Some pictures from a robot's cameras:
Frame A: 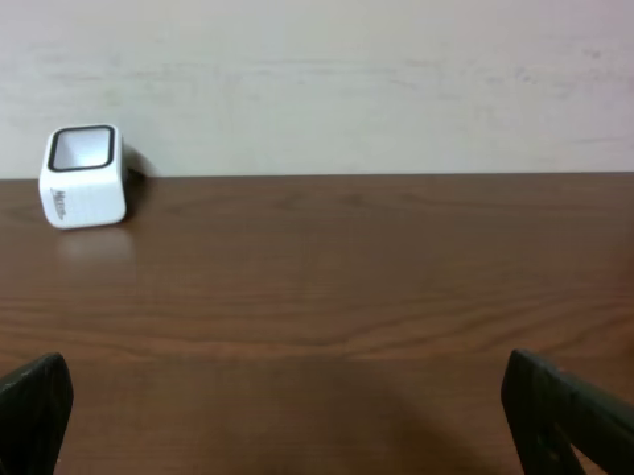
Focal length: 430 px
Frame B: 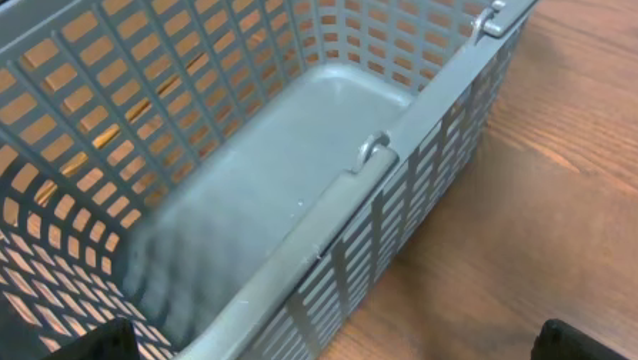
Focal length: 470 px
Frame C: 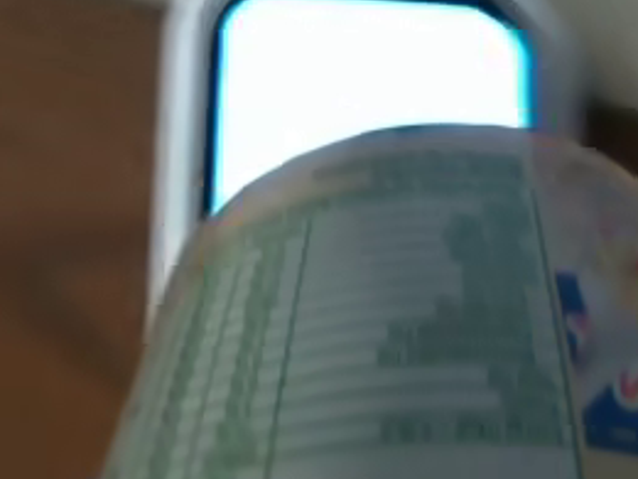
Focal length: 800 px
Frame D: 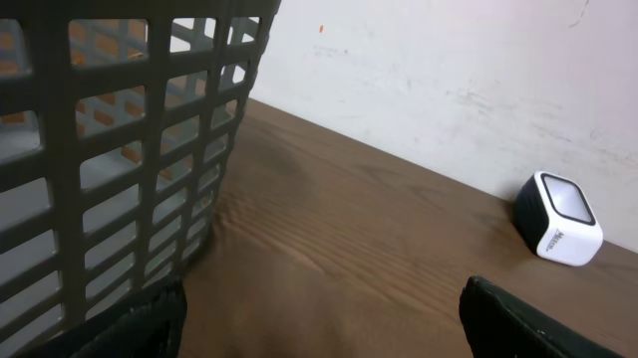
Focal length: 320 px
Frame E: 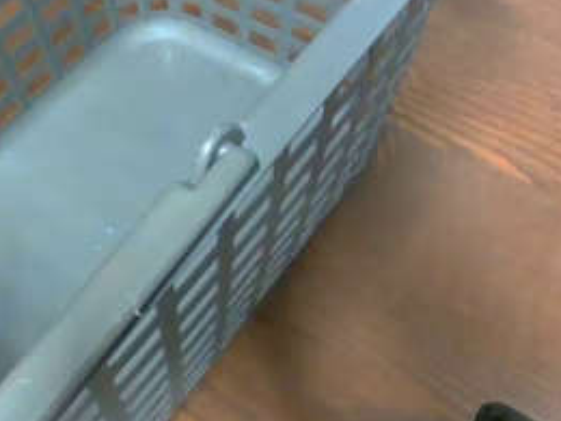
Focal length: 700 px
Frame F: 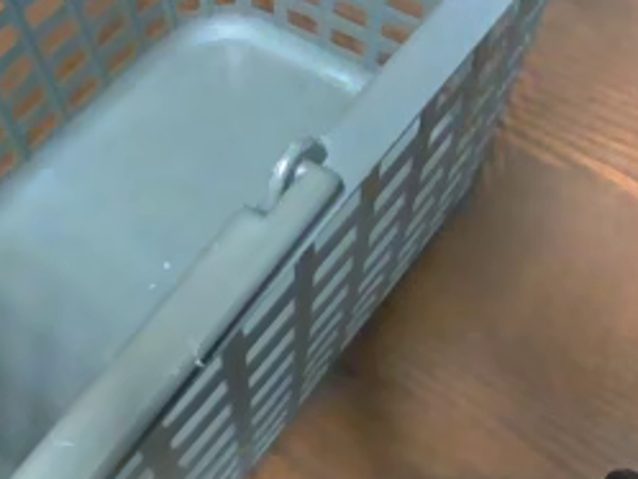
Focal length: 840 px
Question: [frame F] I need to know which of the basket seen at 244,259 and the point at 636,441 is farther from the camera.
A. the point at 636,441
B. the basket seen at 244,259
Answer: A.

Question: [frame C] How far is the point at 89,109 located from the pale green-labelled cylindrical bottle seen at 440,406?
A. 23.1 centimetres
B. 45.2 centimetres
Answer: A.

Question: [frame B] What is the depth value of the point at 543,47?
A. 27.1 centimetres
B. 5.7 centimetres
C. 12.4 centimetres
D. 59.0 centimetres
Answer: D.

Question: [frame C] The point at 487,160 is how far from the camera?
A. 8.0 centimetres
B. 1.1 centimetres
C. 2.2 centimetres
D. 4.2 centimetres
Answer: A.

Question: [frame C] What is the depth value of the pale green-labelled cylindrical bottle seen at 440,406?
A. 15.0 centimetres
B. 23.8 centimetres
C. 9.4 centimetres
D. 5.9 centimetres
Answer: D.

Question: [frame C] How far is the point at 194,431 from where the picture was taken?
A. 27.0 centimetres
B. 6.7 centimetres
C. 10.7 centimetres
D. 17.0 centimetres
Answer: B.

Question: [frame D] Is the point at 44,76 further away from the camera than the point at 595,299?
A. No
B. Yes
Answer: A.

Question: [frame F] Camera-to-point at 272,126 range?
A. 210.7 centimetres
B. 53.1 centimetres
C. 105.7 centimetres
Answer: B.

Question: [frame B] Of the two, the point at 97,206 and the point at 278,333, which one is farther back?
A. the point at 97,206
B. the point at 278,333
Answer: A.

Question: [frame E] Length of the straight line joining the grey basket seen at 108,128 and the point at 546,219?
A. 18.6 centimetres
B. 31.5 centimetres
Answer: B.

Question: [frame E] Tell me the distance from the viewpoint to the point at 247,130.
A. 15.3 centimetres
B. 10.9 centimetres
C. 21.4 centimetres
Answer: C.

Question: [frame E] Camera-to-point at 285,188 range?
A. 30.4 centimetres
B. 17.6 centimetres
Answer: A.

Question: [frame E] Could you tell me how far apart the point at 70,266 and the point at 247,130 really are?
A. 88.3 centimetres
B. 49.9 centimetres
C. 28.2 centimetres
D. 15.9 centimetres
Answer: C.

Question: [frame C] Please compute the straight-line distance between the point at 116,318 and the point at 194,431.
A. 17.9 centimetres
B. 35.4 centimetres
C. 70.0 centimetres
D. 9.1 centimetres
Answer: A.

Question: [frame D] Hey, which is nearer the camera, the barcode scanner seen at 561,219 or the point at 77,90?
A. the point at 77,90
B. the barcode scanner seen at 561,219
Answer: A.

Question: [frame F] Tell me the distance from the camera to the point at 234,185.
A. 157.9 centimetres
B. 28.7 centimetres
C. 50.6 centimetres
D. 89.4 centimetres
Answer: C.

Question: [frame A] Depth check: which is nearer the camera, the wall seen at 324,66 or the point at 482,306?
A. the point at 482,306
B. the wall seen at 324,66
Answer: A.

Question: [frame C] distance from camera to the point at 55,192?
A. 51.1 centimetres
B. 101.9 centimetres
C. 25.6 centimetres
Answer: C.

